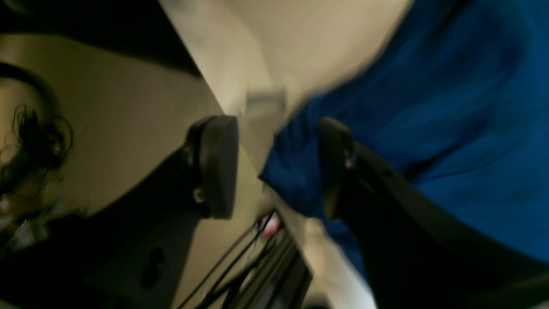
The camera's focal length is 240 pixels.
For the spot at (471, 30) versus the spot at (228, 99), closer to the camera is the spot at (471, 30).
The camera is separated from the spot at (366, 113) by 7.1in.
Seen from the camera, the spot at (290, 39) lies at a depth of 7.5in.
The spot at (286, 65) and the spot at (292, 228) differ in depth, and the closer of them is the spot at (286, 65).
Relative to the camera, the spot at (291, 215) sits at a depth of 8.8in.
